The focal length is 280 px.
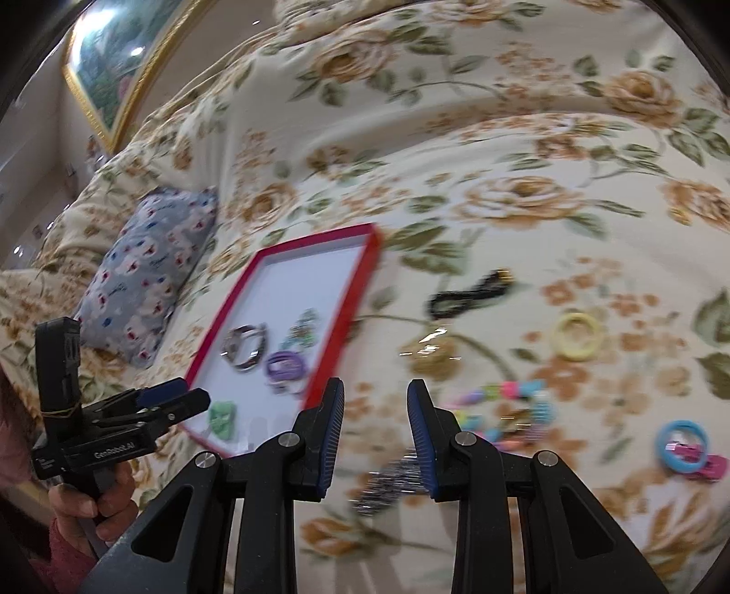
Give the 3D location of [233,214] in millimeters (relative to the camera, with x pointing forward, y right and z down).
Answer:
(655, -366, -265)

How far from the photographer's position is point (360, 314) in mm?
280

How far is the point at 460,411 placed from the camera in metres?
0.169

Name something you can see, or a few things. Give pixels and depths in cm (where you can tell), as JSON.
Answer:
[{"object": "grey patterned pillow", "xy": [146, 274], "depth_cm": 53.8}, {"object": "pink clip", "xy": [684, 450]}, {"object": "yellow ring", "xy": [576, 336]}, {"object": "black necklace", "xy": [470, 293]}, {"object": "coloured bead bracelet", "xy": [502, 411]}, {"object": "tray", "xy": [365, 274], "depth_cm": 29.6}]

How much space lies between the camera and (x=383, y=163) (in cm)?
48.6

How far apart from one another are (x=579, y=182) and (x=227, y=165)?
2.534ft

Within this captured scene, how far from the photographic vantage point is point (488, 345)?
0.195 m

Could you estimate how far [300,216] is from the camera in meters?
0.534

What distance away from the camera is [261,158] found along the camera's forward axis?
559 mm

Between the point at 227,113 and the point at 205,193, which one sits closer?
the point at 227,113

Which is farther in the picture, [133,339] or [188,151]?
[188,151]

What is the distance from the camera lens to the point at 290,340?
292 mm

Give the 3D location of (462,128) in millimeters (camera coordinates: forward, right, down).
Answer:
(418, 170, -342)

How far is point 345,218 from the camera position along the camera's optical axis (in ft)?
1.435

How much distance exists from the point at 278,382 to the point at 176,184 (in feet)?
2.824

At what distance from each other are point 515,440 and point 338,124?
590 mm

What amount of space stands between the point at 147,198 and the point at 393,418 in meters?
0.956

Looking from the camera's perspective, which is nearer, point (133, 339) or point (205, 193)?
point (133, 339)
